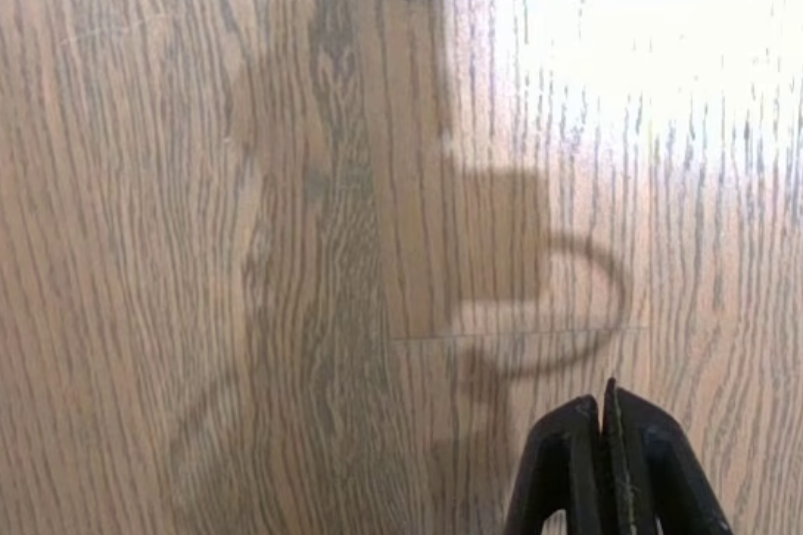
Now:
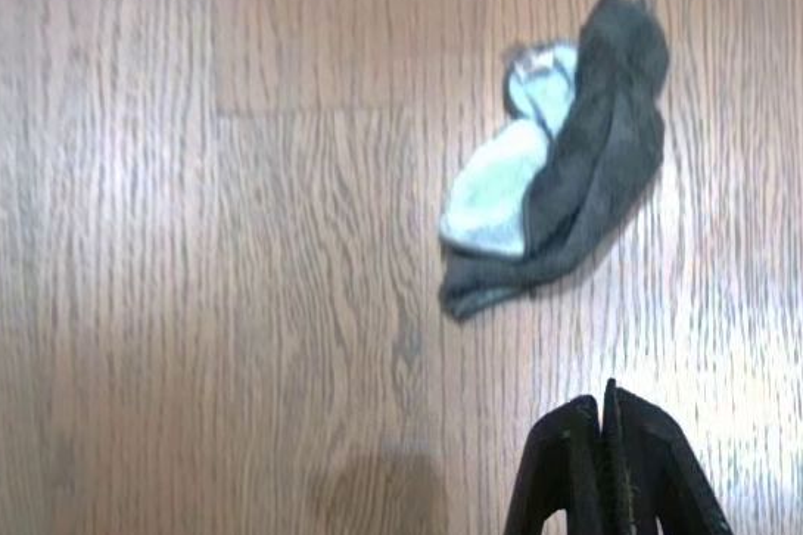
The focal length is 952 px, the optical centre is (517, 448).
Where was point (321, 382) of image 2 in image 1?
[211, 85]
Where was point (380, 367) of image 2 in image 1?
[294, 61]
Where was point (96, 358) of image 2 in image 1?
out of view
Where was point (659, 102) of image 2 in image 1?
out of view
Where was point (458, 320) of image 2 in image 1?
out of view
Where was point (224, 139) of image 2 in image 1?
out of view
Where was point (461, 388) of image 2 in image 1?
[414, 93]
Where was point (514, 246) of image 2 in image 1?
out of view
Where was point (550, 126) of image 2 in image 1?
out of view
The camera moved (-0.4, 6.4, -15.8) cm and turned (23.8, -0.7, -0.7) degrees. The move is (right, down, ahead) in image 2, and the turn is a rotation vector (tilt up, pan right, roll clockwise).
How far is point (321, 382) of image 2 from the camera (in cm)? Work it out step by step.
Same point in image 1: (211, 85)
Lens distortion: small
Corrected for the turn = (211, 85) rotated by (-23.8, 0.7, 0.7) degrees = (245, 494)
Disparity in y = 494 − 382 = 112 px
Pixels from centre = 494 − 448 = 46 px
Depth = (focal length × move down − pixels from centre × move ahead) / disparity = (952 × 6.4 − 46 × (-15.8)) / 112 = (6092.8 − (-726.8)) / 112 = 6819.6 / 112 = 60.9 cm
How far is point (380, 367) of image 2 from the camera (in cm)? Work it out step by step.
Same point in image 1: (294, 61)
Lens distortion: small
Corrected for the turn = (294, 61) rotated by (-23.8, 0.7, 0.7) degrees = (324, 474)
Disparity in y = 474 − 367 = 107 px
Pixels from centre = 474 − 448 = 26 px
Depth = (focal length × move down − pixels from centre × move ahead) / disparity = (952 × 6.4 − 26 × (-15.8)) / 107 = (6092.8 − (-410.8)) / 107 = 6503.6 / 107 = 60.8 cm
